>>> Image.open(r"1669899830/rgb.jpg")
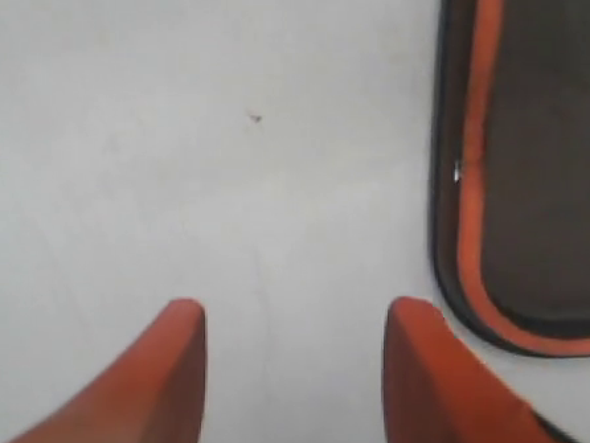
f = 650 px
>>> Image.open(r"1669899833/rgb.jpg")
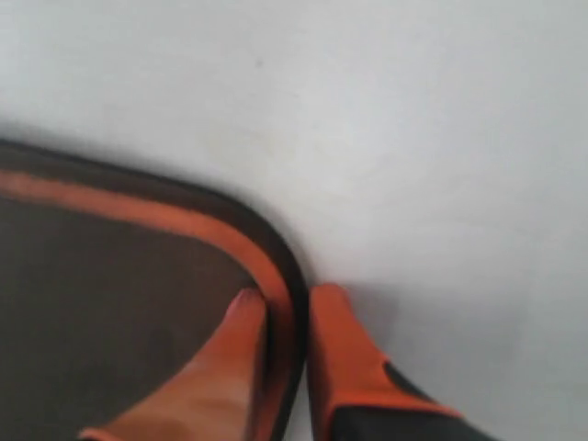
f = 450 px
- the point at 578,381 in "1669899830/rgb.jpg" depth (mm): 222
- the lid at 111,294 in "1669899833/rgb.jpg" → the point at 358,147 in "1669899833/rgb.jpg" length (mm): 72
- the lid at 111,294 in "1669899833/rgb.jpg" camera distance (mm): 113
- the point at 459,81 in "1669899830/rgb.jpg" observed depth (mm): 169
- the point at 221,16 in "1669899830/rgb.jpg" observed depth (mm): 167
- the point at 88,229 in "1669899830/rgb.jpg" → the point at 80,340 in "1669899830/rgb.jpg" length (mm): 39
